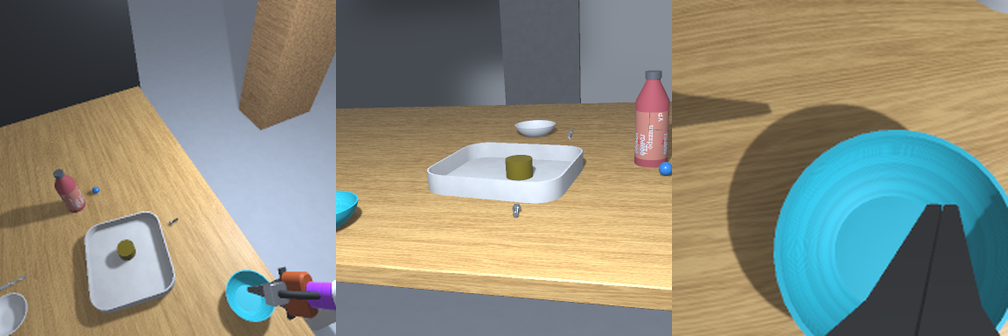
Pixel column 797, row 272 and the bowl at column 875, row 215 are 6 centimetres apart.
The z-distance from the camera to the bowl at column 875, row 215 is 20 centimetres.
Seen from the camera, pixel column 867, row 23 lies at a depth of 23 centimetres.
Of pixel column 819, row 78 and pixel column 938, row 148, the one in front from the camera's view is pixel column 938, row 148.
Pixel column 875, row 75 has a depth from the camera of 22 centimetres.
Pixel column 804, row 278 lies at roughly 18 centimetres from the camera.
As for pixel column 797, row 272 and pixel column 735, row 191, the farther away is pixel column 735, row 191.
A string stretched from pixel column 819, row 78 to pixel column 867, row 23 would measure 5 centimetres.
